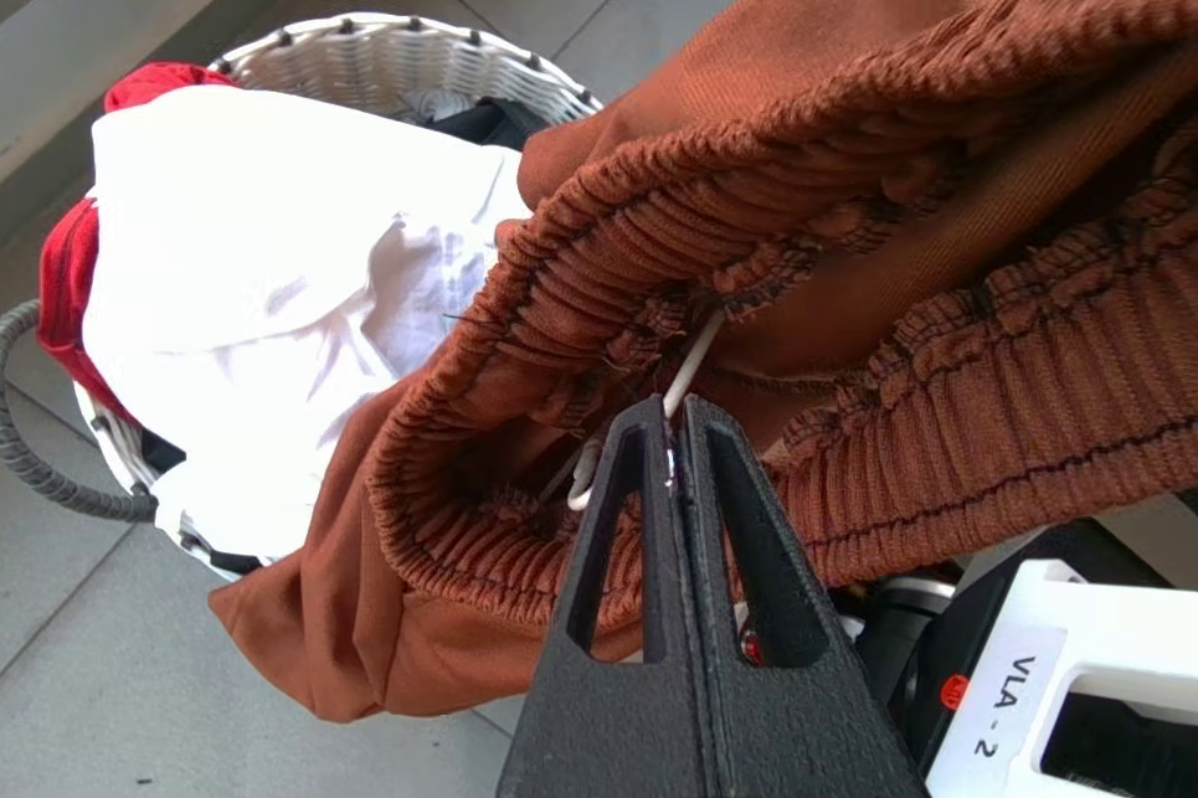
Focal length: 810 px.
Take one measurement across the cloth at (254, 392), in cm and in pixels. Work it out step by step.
True size ≈ 24.7 cm
Opposite edges: (215, 549), (326, 104)
Size in the image = √((326 − 215)² + (549 − 104)²) = 459 px
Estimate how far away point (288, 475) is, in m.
0.43
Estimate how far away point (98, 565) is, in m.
0.76
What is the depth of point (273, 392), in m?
0.41
